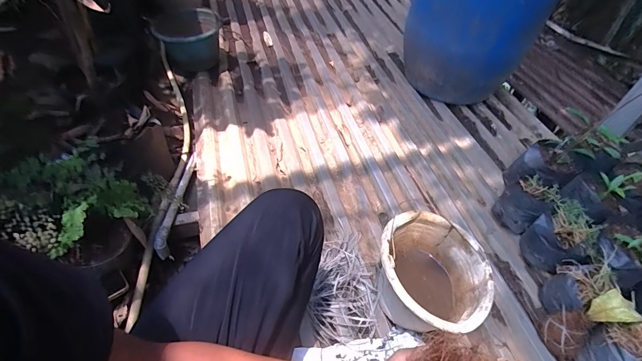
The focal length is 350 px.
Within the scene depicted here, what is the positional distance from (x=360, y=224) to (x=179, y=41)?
867 mm

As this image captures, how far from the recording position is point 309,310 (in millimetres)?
738

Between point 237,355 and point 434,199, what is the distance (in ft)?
2.505

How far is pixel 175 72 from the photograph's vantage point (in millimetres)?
1290

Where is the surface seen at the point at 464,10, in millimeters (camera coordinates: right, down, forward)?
(452, -537, 1090)

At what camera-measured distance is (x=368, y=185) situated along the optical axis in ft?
3.404

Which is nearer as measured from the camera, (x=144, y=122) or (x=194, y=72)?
(x=144, y=122)

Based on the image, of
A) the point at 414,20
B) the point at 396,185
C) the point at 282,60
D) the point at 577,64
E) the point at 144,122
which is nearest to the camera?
the point at 144,122

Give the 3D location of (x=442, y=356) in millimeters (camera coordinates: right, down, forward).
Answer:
(146, 210, 413)

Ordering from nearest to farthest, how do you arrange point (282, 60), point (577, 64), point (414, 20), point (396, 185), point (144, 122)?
point (144, 122), point (396, 185), point (414, 20), point (282, 60), point (577, 64)

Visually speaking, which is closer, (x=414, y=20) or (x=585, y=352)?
(x=585, y=352)

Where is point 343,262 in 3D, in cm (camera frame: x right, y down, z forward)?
(5.4, 19.7, 82.4)

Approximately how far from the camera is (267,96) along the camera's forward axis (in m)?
1.270

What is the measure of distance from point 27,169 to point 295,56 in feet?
3.242

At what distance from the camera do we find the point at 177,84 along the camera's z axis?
4.141ft

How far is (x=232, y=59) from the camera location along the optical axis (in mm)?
1412

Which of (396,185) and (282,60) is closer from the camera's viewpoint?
(396,185)

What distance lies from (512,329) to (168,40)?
4.277ft

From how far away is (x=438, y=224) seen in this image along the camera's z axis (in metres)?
0.773

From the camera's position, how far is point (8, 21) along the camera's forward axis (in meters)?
1.373

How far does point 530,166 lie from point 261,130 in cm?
83.5

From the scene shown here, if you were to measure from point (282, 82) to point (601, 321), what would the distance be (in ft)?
3.756

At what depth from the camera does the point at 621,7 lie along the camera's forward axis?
1.663 m
